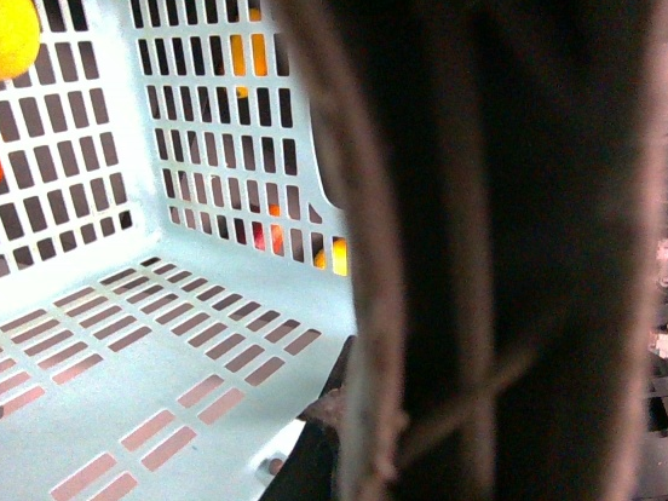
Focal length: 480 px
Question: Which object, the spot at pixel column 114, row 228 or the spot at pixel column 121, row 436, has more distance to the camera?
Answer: the spot at pixel column 114, row 228

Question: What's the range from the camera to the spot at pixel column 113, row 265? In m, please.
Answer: 0.33 m

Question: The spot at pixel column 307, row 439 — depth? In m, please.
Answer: 0.08 m

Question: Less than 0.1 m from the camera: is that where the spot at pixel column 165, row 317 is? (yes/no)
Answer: no

